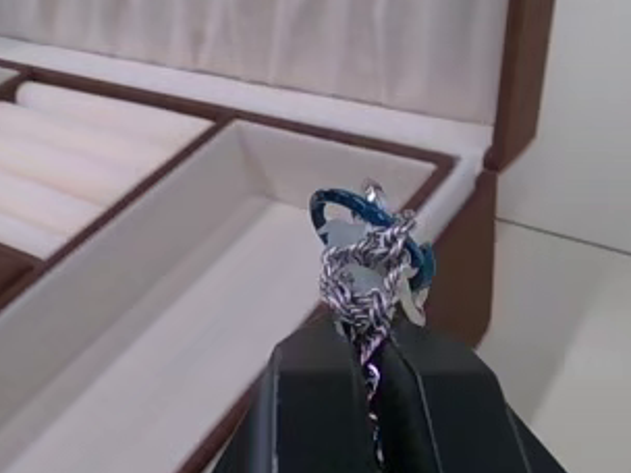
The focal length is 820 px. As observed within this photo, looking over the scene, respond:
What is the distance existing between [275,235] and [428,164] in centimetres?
4.6

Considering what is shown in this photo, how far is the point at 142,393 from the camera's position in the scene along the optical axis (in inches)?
6.92

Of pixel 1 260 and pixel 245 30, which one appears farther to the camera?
pixel 245 30

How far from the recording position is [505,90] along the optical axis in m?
0.199

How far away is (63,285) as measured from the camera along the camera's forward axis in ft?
0.583

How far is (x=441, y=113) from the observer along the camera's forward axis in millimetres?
222

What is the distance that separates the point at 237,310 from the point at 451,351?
0.385 ft

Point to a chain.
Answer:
[368, 266]

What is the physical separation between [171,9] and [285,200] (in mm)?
78

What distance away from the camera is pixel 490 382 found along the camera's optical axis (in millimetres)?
76

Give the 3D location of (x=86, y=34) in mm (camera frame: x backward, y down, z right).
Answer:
(-281, -70, -80)

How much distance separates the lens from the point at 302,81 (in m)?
0.242

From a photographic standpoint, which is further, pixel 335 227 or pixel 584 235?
pixel 584 235

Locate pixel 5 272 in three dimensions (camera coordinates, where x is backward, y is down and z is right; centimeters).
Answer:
(-17.4, 0.8, -6.8)

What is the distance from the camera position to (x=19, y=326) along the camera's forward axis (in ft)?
0.555

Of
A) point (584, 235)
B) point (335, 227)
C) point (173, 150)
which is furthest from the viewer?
point (584, 235)

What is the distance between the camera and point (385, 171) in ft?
0.671

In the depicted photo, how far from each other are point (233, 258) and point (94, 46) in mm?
114
